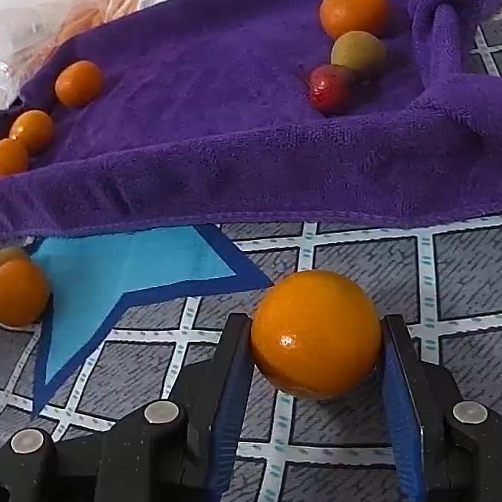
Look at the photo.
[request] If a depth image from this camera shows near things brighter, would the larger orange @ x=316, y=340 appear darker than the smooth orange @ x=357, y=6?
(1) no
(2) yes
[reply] 1
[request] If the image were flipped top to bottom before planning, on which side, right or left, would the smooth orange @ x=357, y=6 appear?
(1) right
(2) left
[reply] 1
